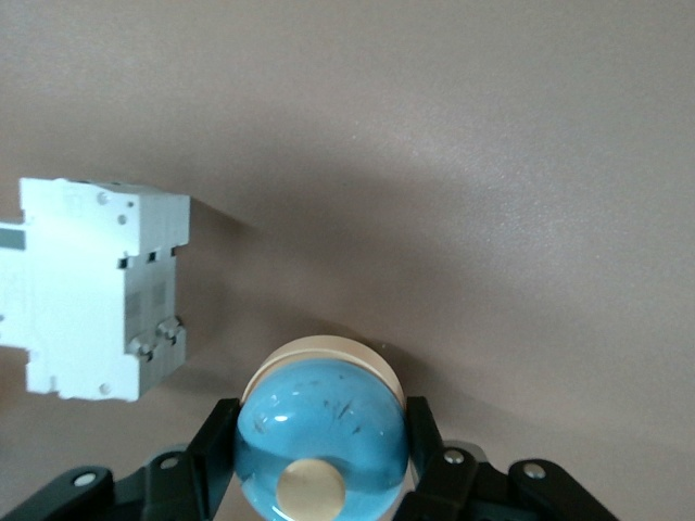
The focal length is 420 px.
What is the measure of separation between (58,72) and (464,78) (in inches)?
6.21

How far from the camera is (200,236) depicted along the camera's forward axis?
16.9 cm

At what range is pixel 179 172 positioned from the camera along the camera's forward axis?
0.545ft

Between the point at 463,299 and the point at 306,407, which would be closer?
the point at 306,407

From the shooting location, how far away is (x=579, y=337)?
16.0 centimetres

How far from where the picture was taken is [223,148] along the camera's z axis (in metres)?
0.163

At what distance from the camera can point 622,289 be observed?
15.6 cm

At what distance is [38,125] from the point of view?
0.555 ft

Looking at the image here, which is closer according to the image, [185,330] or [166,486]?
[166,486]

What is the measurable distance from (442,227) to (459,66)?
0.190 ft

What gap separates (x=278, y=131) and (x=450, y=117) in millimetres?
64

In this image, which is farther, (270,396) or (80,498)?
(270,396)

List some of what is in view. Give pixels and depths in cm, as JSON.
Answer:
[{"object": "blue bell", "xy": [321, 435], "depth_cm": 12.2}]

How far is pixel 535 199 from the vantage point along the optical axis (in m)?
0.154

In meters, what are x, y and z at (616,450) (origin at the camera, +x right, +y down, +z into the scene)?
(0.106, 0.075, 0.166)

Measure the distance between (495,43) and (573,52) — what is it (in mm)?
27

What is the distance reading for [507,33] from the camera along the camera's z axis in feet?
0.481

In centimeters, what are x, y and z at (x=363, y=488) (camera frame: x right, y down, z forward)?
(0.4, 6.7, 12.3)
